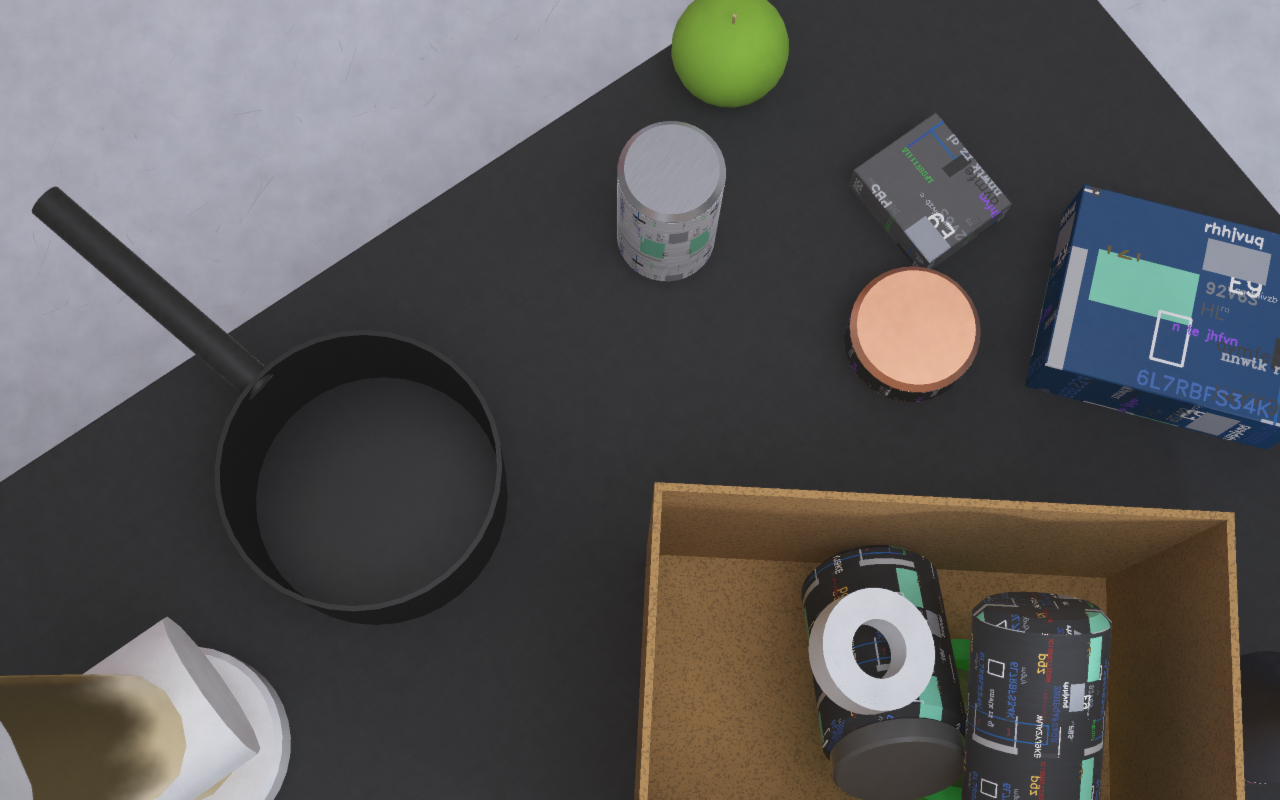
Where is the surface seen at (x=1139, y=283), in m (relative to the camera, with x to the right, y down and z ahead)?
(0.320, -0.075, 1.063)

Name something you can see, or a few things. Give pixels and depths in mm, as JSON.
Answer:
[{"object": "can", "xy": [912, 334], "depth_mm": 1072}, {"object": "pot", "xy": [334, 452], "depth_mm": 1079}]

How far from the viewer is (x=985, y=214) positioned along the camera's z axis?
3.607ft

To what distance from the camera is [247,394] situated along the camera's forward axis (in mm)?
995

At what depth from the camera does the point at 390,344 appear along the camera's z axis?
40.11 inches

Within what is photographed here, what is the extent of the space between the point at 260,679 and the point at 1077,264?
1.891ft

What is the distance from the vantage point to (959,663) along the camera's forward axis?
1.03 m

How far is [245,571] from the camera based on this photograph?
1064 millimetres

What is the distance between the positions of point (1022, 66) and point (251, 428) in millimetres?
580

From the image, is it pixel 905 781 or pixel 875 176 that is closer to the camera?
pixel 905 781

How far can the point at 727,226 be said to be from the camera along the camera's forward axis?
3.692ft

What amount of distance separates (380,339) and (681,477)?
217 mm

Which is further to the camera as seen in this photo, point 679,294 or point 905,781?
point 679,294

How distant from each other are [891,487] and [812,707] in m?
0.15

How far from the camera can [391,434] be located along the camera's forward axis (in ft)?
3.55

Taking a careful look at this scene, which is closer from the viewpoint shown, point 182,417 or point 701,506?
point 701,506

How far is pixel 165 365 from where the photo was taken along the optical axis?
1.72 metres

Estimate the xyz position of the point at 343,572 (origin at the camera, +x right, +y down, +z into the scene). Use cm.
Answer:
(-18.9, 11.0, 106.0)
